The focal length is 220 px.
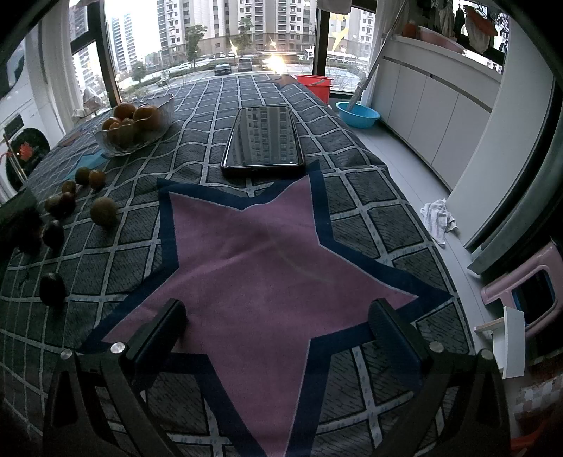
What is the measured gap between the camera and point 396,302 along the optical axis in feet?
0.37

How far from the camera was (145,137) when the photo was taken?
21.6 cm

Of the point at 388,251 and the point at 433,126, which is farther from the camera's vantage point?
the point at 433,126

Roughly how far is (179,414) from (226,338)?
0.173 feet

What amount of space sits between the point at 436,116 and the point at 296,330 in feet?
4.85

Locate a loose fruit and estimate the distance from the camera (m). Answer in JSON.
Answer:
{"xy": [104, 211], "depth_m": 0.139}

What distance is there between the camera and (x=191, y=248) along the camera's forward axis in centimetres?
13.8

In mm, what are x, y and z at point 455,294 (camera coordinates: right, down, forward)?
(122, 37, 106)

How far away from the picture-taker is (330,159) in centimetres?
19.9

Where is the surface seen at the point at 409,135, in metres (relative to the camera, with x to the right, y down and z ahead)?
(0.955, -0.753, 1.201)

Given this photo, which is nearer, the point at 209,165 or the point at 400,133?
the point at 209,165

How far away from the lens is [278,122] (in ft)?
0.78

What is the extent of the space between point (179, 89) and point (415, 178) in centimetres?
130.7

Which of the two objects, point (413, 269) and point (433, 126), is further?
point (433, 126)

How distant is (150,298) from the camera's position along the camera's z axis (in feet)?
0.38

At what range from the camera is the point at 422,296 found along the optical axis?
110mm

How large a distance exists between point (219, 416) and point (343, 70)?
2.18 meters

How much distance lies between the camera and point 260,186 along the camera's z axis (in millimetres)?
174
